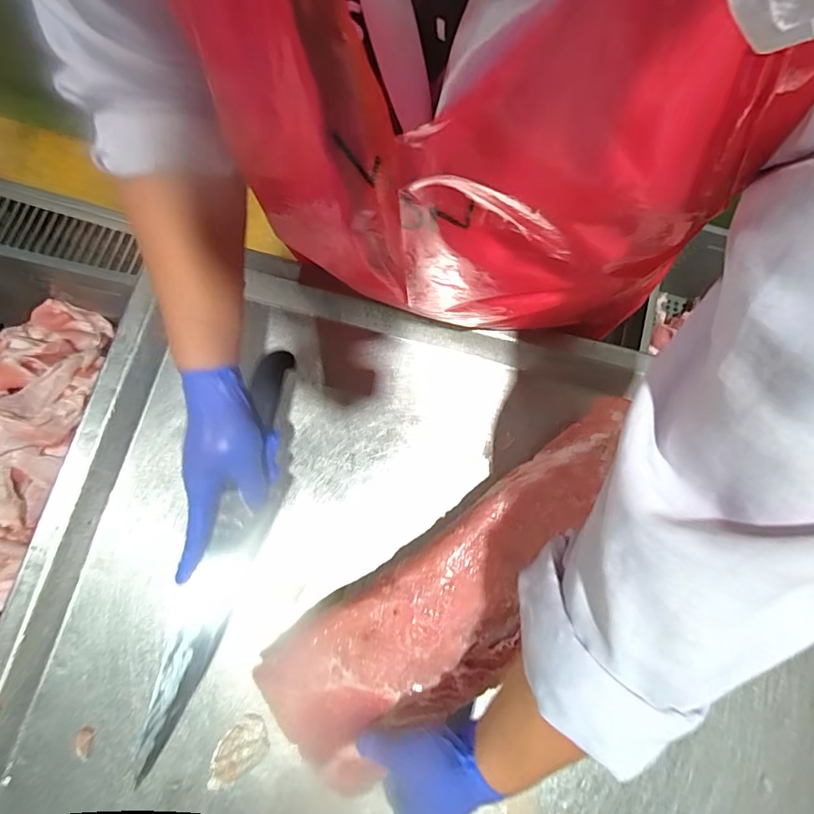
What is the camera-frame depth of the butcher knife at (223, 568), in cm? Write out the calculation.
Opposite edges: (288, 350), (140, 783)
True span across the line of sight ≈ 40.2 cm
Span in the image = √((288 - 140)² + (783 - 350)²) = 458 px
Focal length ≈ 470 px
Depth = focal length · true span / span in the image = 470 · 40.2 / 458 = 41.3 cm
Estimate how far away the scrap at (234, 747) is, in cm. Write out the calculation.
Opposite edges: (207, 784), (266, 726)
True span across the line of sight ≈ 8.1 cm
Span in the image = √((266 - 207)² + (784 - 726)²) = 83 px
Depth = focal length · true span / span in the image = 470 · 8.1 / 83 = 45.9 cm
